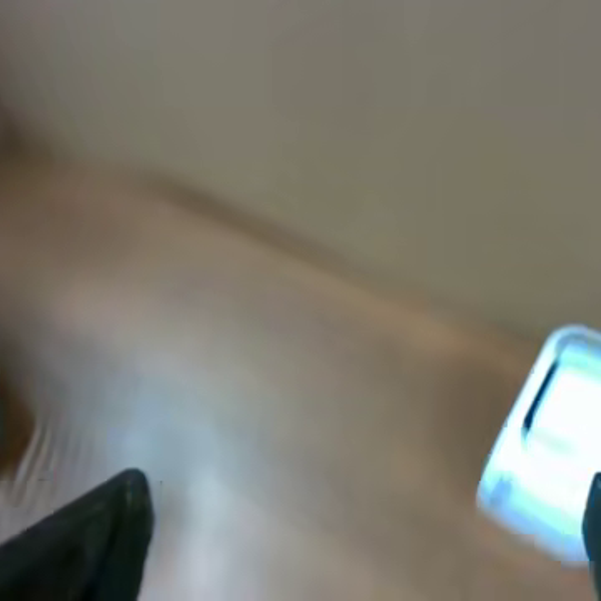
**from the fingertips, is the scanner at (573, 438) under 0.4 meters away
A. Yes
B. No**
A.

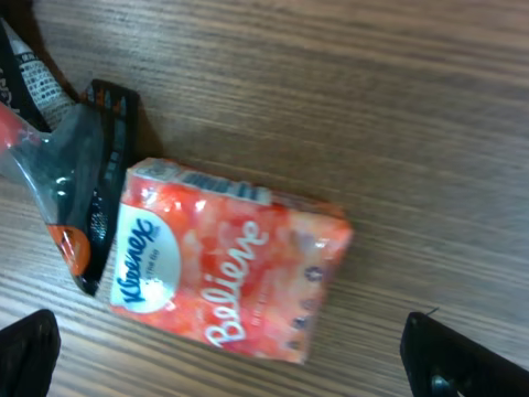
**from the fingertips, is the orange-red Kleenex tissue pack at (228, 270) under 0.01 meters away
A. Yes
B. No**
B.

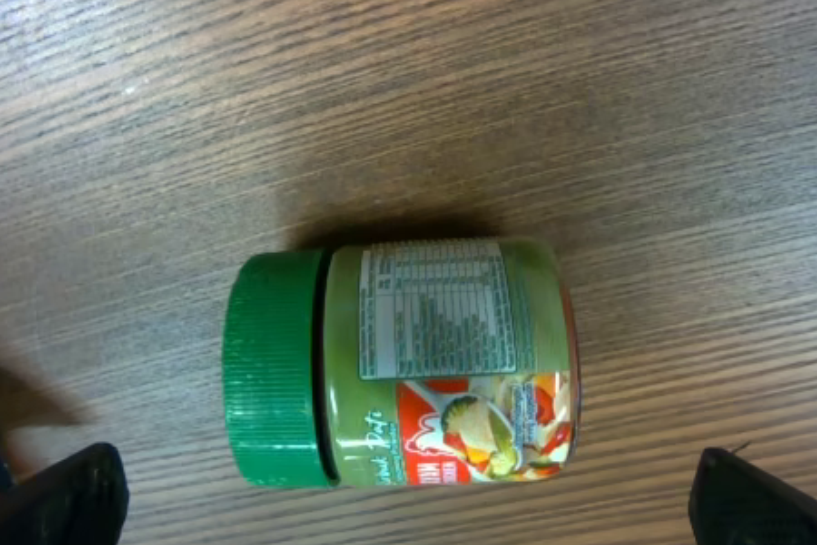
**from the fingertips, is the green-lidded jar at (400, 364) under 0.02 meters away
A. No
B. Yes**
A.

